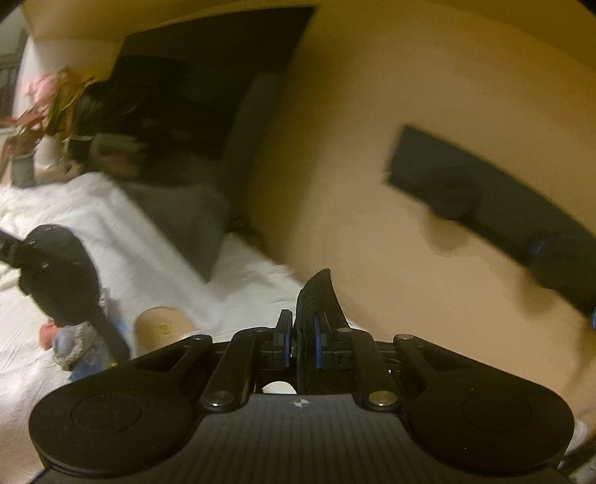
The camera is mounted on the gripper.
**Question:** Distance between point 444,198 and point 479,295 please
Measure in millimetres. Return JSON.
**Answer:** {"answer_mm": 132}

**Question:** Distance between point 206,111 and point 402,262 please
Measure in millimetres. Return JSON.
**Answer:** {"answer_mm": 354}

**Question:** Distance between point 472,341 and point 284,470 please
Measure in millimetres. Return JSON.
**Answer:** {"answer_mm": 362}

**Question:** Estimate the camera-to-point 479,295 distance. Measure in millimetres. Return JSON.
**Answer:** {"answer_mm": 291}

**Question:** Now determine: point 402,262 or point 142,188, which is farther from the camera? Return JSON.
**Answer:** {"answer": "point 142,188"}

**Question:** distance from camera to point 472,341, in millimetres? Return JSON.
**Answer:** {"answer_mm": 301}

